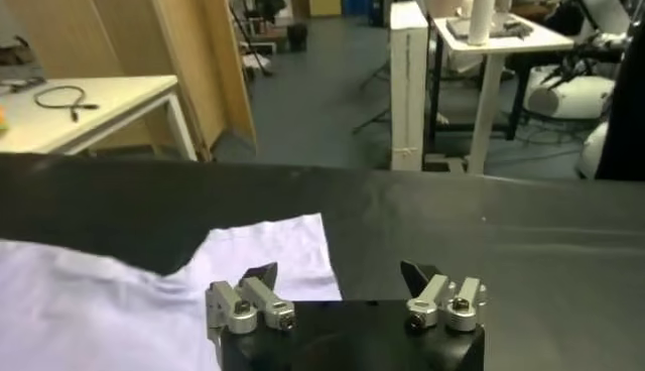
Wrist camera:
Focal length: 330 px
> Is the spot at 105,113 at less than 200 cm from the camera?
Yes.
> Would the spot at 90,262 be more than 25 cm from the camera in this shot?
Yes.
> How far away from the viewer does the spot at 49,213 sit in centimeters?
52.3
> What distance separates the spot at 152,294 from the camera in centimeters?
35.8
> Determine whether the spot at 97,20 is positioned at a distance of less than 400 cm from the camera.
Yes.
